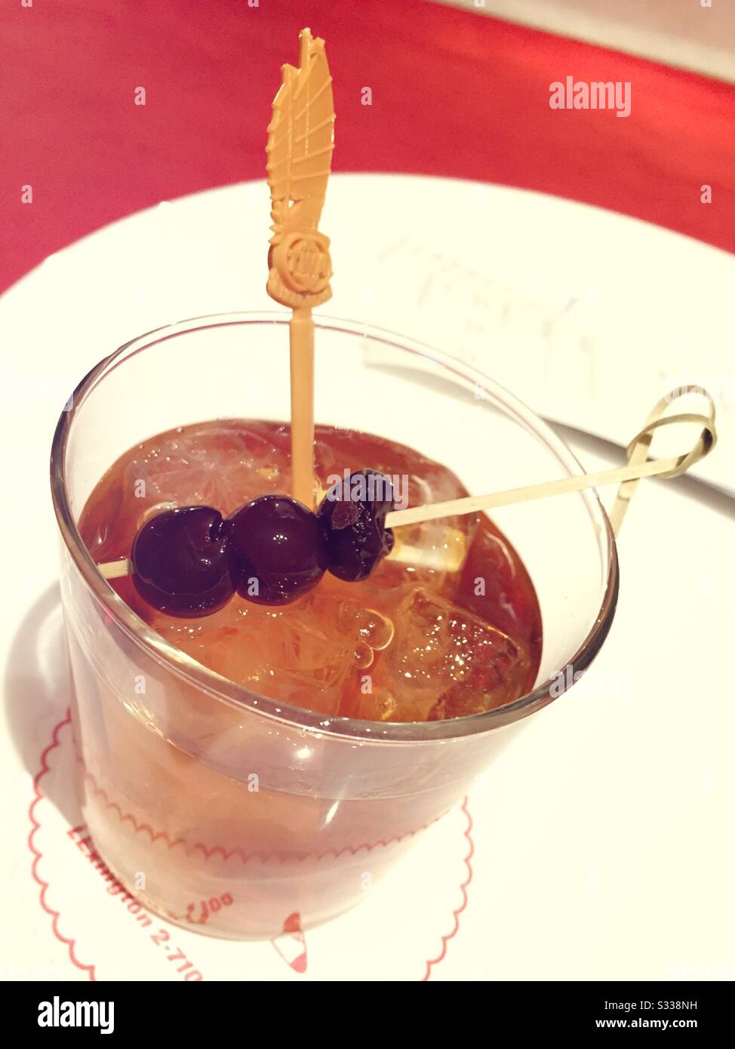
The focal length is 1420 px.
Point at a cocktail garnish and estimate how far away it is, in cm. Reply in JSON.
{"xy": [341, 533], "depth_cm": 22.8}
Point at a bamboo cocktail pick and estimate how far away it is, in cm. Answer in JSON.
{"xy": [567, 483], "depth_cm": 22.0}
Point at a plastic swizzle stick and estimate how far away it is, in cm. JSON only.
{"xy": [300, 235], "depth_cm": 21.4}
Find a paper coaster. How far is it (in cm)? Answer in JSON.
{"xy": [179, 952], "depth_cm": 24.6}
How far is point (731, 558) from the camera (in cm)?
31.3
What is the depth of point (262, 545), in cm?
22.3
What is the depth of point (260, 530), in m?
0.22
